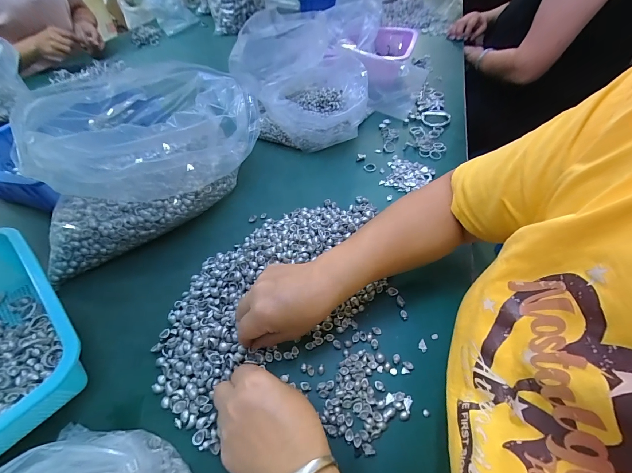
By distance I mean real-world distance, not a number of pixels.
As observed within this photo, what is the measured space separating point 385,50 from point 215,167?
569 millimetres

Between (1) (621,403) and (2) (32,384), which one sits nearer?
(1) (621,403)

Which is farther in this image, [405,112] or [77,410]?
[405,112]

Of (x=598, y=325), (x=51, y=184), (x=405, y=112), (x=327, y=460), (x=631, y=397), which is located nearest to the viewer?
(x=631, y=397)

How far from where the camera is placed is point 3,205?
50.2cm

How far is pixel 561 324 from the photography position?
178mm

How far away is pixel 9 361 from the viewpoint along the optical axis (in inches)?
12.51

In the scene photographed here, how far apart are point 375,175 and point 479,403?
0.381m

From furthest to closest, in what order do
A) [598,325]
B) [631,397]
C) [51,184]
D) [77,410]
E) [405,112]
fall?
[405,112] > [51,184] > [77,410] > [598,325] > [631,397]

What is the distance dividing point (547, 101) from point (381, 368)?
778 mm

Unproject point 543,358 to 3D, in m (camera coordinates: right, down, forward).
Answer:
(0.135, 0.072, 0.174)

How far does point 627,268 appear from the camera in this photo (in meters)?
0.148

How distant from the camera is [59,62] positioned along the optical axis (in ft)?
2.927

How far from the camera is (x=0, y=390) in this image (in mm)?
298

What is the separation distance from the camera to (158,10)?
0.990m

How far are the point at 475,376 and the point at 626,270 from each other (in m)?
0.117

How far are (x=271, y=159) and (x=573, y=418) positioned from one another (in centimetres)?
53.2

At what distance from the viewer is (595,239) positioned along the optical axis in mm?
168

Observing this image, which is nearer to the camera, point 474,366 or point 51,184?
point 474,366

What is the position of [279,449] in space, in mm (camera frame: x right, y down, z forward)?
(-26, 150, 208)

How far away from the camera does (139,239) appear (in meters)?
0.410

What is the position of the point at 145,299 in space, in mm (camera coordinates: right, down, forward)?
(-223, 82, 378)

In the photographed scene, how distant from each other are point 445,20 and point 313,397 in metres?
1.144
